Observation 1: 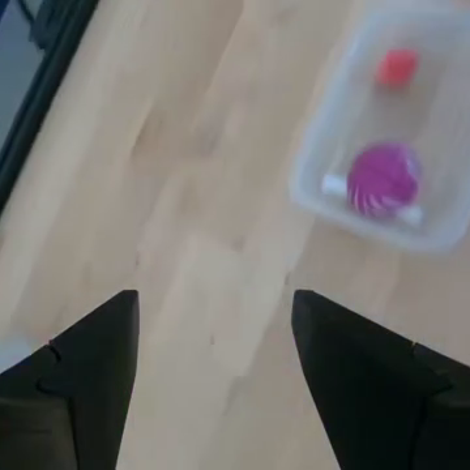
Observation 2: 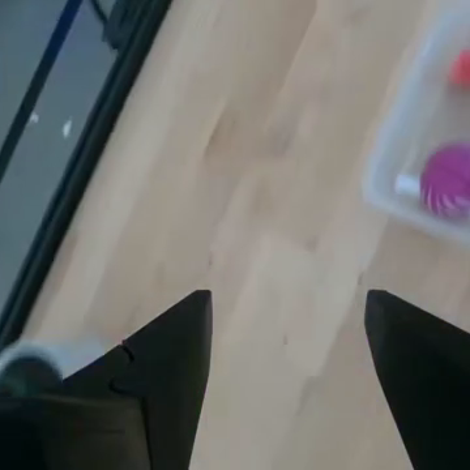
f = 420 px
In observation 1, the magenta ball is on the right.
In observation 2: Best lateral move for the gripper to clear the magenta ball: left.
